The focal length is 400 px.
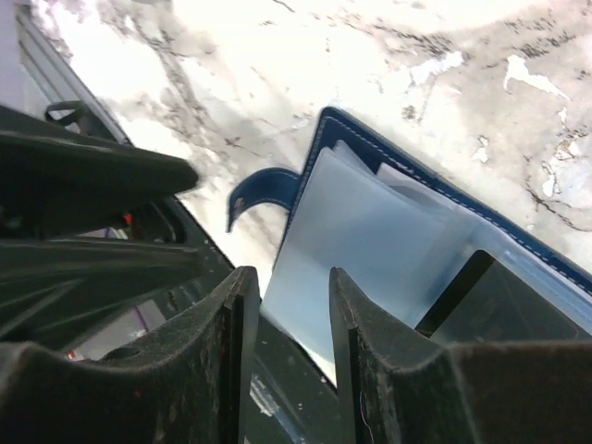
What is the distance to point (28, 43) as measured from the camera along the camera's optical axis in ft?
1.564

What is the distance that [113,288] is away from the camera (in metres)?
0.132

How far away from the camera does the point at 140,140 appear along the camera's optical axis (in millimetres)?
323

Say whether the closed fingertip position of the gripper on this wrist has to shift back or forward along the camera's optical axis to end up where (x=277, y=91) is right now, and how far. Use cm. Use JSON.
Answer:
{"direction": "forward", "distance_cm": 4.6}

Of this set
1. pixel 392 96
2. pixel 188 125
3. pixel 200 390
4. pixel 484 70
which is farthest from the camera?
pixel 188 125

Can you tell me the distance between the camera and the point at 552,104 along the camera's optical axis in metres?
0.114

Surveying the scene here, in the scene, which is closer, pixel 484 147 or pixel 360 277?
pixel 484 147

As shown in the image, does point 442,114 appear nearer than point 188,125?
Yes

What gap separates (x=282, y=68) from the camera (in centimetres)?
18.9

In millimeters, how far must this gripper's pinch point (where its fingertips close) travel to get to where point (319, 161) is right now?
49

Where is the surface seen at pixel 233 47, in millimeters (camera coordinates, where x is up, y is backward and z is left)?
(91, -211, 33)

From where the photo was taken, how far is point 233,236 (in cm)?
25.8

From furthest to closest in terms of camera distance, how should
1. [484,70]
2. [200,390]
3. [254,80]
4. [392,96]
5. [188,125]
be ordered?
[188,125], [254,80], [392,96], [484,70], [200,390]

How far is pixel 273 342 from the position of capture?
0.255 metres

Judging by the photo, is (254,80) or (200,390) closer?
(200,390)

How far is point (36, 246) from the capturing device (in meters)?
0.115

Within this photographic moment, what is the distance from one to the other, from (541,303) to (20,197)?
181 mm

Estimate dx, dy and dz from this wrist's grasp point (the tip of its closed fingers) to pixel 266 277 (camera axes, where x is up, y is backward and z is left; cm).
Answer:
(-1.4, -9.3, 1.6)

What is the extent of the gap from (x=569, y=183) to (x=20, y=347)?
0.441 ft

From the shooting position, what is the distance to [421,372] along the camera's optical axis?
40 millimetres

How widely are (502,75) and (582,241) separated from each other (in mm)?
56

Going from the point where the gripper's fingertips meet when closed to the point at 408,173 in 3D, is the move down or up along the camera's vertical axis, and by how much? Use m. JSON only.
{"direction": "up", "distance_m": 0.038}

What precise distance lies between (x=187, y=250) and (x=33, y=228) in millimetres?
76

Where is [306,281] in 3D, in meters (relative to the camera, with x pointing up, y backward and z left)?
(-0.028, -0.190, -0.005)

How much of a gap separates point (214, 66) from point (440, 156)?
14.5 centimetres

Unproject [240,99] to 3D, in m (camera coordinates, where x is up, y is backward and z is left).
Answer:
(0.066, -0.218, 0.030)

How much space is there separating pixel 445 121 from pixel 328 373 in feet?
0.487
